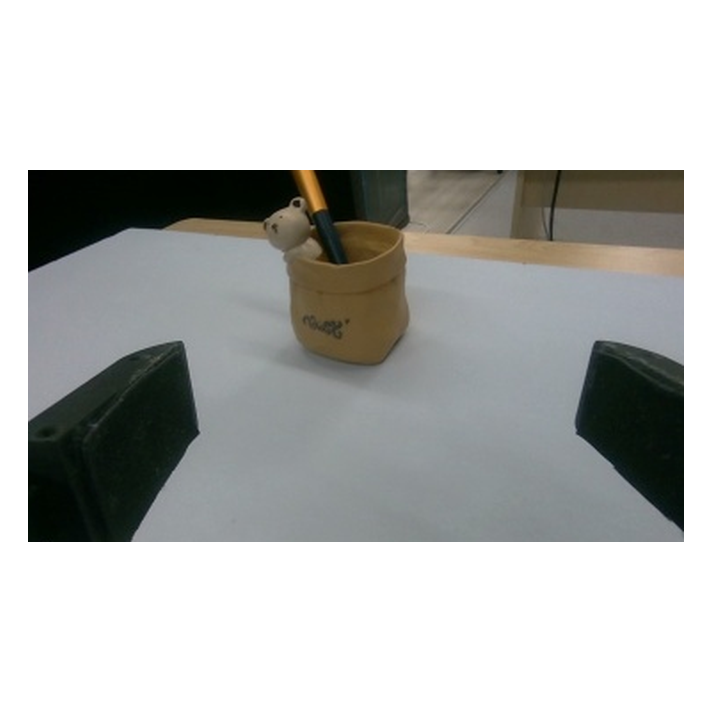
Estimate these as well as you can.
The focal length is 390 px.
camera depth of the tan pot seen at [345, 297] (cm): 24
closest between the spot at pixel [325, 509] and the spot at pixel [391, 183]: spot at pixel [325, 509]
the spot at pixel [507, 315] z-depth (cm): 29
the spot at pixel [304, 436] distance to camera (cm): 23
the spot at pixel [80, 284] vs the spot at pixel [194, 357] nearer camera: spot at pixel [194, 357]
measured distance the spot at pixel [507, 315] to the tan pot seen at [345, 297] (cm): 13
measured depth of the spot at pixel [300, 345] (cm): 30
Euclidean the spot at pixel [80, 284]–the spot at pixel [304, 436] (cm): 41
